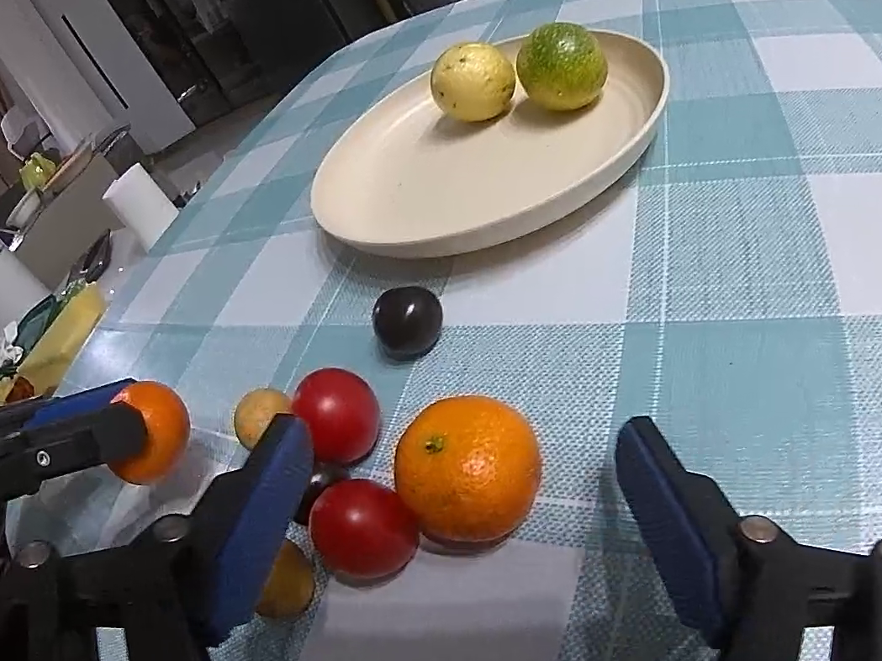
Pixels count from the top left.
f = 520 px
Question: I need to know which of the small orange fruit at pixel (467, 459) and the pale fruit at pixel (472, 84) is farther from the camera. Return JSON.
Answer: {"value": "pale fruit"}

Question: I'd like to know the width of the small orange fruit at pixel (467, 459). Report lengths in inches. Return JSON.
Answer: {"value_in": 1.5}

Question: Depth estimate for the plate at pixel (411, 182), please. Report lengths in inches. Return JSON.
Answer: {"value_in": 11.0}

